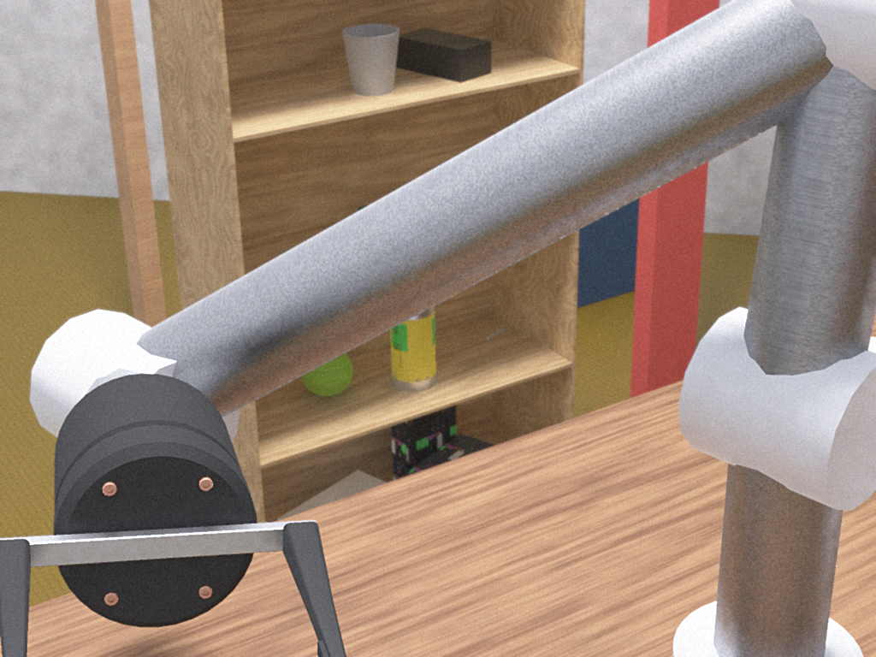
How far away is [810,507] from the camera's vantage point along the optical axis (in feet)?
1.966

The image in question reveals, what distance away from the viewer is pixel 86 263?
3.484m

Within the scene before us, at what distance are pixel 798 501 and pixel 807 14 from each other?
20.6 centimetres

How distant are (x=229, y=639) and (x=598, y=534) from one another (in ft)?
0.733

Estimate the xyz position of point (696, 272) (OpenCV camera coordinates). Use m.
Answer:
(0.485, -0.105, 2.608)

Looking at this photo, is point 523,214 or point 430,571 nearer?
point 523,214

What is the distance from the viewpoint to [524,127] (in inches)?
22.60

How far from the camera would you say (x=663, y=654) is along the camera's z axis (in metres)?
0.714

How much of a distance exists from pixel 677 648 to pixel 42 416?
1.057 ft

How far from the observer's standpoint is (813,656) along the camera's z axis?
2.099 ft

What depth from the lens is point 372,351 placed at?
203.5 centimetres

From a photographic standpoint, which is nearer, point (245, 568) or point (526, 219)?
point (245, 568)

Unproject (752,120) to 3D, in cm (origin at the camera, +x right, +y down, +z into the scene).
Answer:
(12.4, -8.2, 54.9)

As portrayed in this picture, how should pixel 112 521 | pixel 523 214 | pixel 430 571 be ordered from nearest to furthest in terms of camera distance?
pixel 112 521
pixel 523 214
pixel 430 571

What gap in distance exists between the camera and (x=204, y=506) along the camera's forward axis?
508 millimetres

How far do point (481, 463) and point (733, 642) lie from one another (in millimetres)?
274

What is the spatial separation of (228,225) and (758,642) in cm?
109.7

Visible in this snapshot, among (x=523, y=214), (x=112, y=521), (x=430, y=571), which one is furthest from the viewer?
(x=430, y=571)

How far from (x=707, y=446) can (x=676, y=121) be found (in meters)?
0.151

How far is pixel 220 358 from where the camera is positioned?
2.014 feet

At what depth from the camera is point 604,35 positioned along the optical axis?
343.7cm

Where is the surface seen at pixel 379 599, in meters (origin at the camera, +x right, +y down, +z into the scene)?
(-0.032, 0.148, 0.760)
